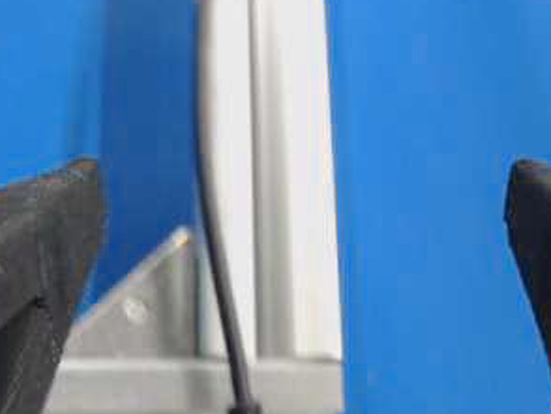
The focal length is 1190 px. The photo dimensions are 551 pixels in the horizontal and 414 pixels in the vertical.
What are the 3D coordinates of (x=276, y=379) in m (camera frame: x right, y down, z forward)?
(0.000, 0.034, 0.236)

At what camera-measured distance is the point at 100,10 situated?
0.300m

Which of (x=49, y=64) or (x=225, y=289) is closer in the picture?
(x=225, y=289)

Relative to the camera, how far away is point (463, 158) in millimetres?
296

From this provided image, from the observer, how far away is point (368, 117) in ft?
0.976

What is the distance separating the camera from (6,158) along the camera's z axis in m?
0.277

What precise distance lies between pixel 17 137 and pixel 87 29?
0.118ft

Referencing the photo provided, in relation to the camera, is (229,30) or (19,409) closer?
(19,409)

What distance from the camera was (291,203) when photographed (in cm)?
25.6

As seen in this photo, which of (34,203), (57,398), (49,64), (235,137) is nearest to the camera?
(34,203)

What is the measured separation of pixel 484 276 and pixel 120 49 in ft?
0.344

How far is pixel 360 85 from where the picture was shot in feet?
0.990

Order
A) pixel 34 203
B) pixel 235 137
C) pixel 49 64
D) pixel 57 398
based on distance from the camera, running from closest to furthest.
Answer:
1. pixel 34 203
2. pixel 57 398
3. pixel 235 137
4. pixel 49 64

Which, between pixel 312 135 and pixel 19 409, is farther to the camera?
pixel 312 135

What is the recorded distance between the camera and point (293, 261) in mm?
250

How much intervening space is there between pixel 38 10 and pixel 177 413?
0.118 metres

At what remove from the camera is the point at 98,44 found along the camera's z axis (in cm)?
29.6

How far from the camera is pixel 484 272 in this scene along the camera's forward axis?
28.4 cm

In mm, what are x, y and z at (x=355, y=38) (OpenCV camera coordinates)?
(21, -44, 308)

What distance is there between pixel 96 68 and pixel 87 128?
0.058ft

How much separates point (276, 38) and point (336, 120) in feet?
0.117

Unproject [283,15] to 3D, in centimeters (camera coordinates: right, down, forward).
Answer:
(0.2, -4.4, 27.1)

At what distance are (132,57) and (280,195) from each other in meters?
0.064
